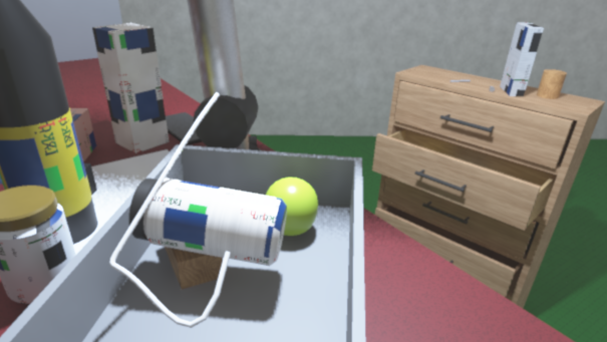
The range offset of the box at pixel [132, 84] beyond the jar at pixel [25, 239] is 0.334m.
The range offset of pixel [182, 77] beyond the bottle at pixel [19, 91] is 2.347m.
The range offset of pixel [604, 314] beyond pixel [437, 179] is 0.279m.
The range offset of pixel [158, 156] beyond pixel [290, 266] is 0.259m.
